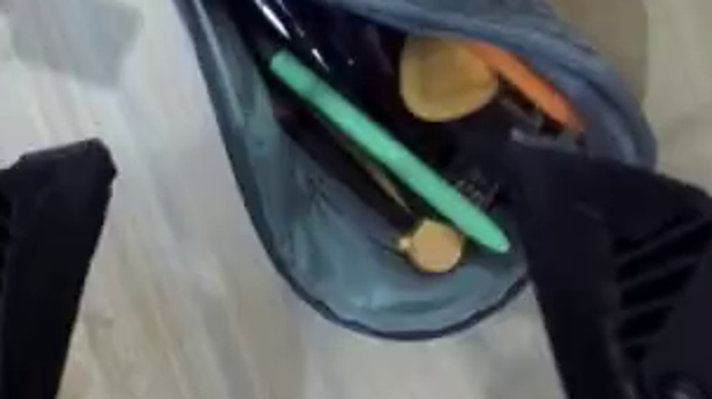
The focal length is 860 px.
Is it the spot at column 656, row 73 or the spot at column 262, row 362 that's closer to the camera?
Answer:
spot at column 656, row 73
If I drew a straight line from the spot at column 405, row 303 to the spot at column 191, row 240, how long would it be (centimetres)?
Answer:
14.0
How far does the spot at column 191, row 240 lie from the point of view of this shot (centimetres)?
Answer:
42.0
How far off is the spot at column 405, row 303 from whoever took this picture (centimetres)?
Answer:
32.1
what depth is the spot at column 203, row 3 at
Report lengths in centimetres.
Answer:
29.3
From where this photo was taken, how far away is the spot at column 222, row 177 (centimetres)?
Answer:
40.7
Distance from the spot at column 656, row 73 to the spot at column 203, row 3 (centimetres)?
Answer:
18.0
